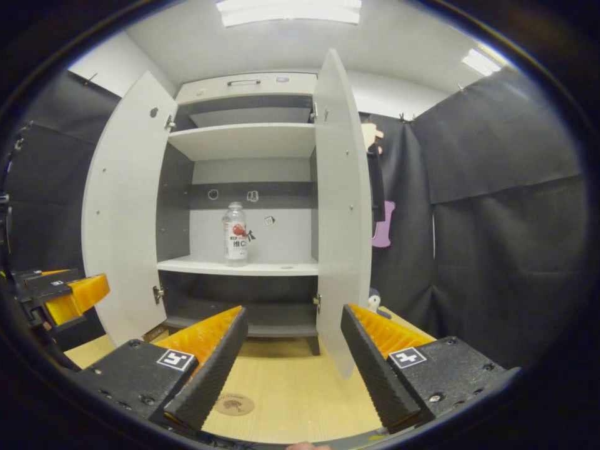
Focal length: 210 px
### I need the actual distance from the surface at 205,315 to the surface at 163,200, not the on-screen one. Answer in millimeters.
454

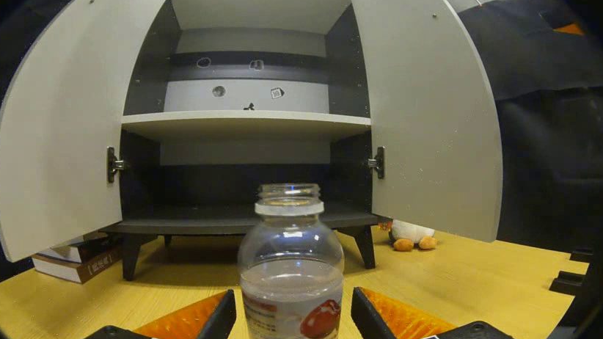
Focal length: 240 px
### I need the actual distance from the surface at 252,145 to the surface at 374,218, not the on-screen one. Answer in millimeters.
355

